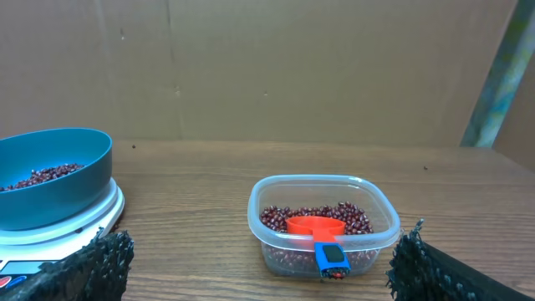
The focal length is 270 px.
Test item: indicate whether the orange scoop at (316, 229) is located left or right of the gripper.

My answer: right.

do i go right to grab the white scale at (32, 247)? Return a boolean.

False

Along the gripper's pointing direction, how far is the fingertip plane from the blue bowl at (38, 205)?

I'd say 15.5 cm.

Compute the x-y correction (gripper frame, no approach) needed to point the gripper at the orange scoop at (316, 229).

The gripper should go 5.1 cm right and 11.7 cm down.

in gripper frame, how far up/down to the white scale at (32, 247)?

In the gripper's frame, the vertical correction needed to align with the white scale at (32, 247) is 14.8 cm down.

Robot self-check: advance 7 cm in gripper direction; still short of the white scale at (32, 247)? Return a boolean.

True

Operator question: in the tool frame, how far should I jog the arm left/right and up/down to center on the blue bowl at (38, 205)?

In the gripper's frame, pointing the fingers straight at the blue bowl at (38, 205) calls for a shift of 23.6 cm left and 9.7 cm down.

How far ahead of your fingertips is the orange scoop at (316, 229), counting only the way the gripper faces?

That'd be 14.5 cm.

